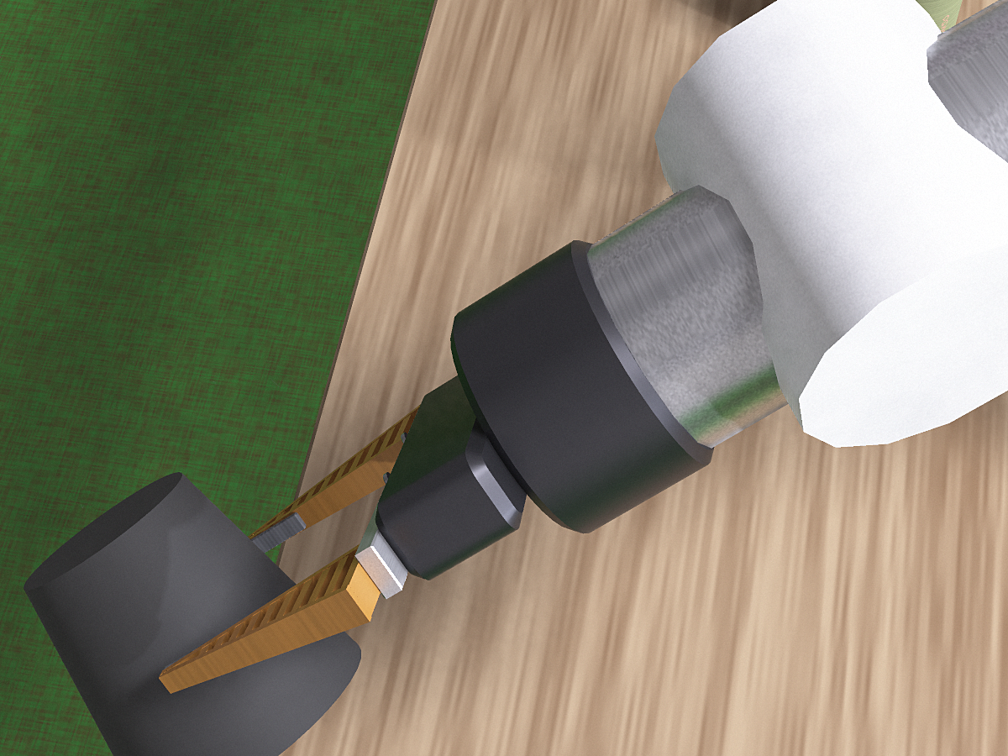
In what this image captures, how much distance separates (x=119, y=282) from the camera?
6.411 feet

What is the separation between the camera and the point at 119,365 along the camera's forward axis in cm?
189.5

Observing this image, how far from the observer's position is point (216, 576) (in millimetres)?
526

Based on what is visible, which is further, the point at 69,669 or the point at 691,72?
the point at 69,669

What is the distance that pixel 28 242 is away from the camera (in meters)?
1.985

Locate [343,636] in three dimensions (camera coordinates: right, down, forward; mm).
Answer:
(-50, 80, 555)

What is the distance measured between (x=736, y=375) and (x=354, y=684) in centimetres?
27.4

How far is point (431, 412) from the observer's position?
1.773 ft

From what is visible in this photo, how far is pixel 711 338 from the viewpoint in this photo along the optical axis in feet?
1.550

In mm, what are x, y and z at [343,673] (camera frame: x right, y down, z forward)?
(-48, 89, 540)

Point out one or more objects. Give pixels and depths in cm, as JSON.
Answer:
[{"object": "cup", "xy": [166, 609], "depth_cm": 51.7}]

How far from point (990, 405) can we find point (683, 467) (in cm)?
30.8

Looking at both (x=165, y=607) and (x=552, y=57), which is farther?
(x=552, y=57)

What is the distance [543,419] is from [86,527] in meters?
0.169

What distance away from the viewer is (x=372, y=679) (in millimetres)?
695

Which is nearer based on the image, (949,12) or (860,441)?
(860,441)

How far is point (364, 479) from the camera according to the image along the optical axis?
57.7cm

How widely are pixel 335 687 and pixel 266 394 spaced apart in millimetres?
1356
